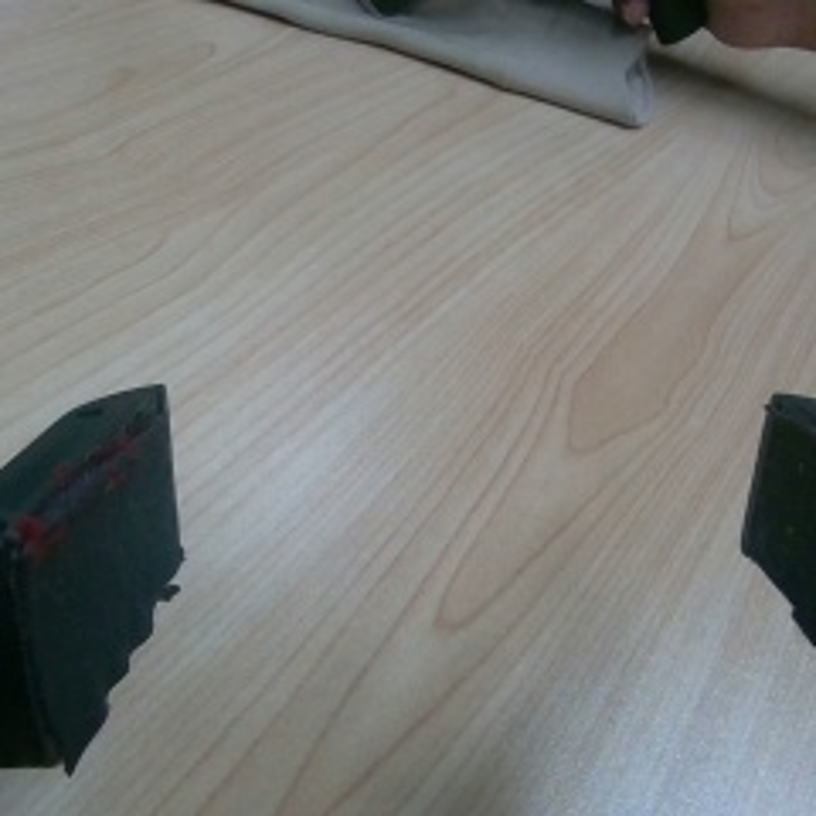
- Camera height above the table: 5 in
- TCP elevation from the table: 2 in
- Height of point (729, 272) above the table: 0 in
